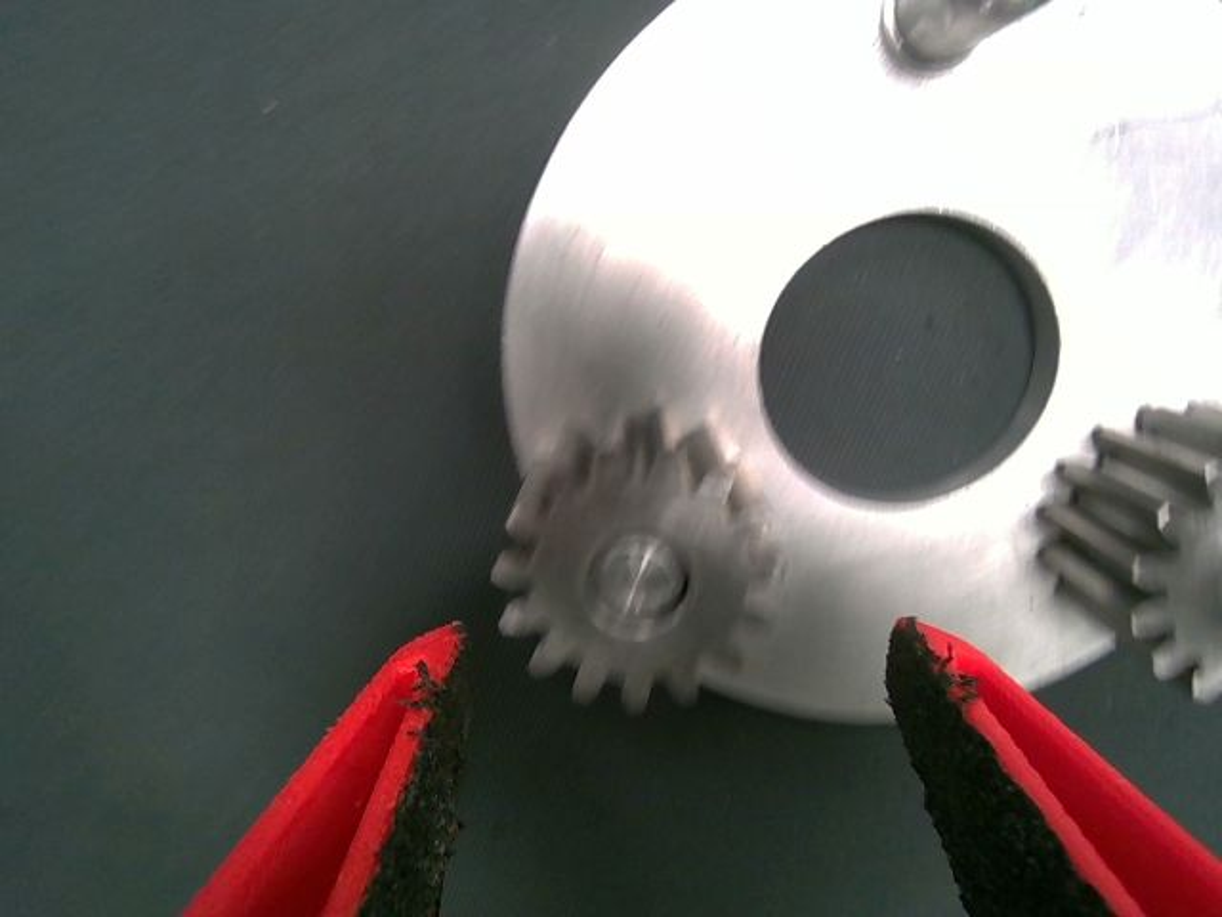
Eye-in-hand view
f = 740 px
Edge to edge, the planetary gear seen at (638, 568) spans 4 centimetres.
